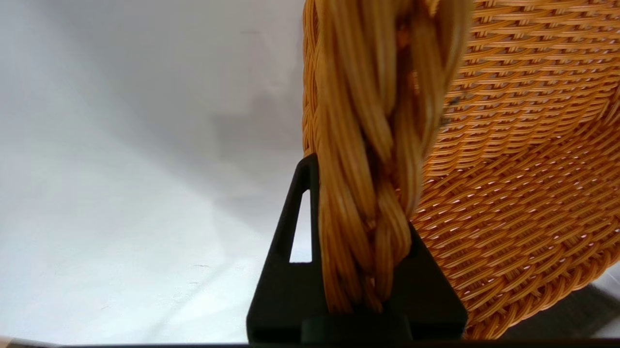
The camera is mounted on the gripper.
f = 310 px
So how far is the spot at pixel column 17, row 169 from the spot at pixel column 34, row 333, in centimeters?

13.2 centimeters or so.

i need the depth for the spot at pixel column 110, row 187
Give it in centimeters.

16.5 centimeters, roughly.

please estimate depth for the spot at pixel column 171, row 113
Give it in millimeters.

I'd estimate 154 millimeters.

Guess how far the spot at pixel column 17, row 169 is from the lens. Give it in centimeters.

14.2 centimeters or so.

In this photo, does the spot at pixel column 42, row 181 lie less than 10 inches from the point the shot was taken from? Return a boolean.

true

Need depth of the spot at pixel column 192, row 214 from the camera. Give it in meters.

About 0.197 meters.

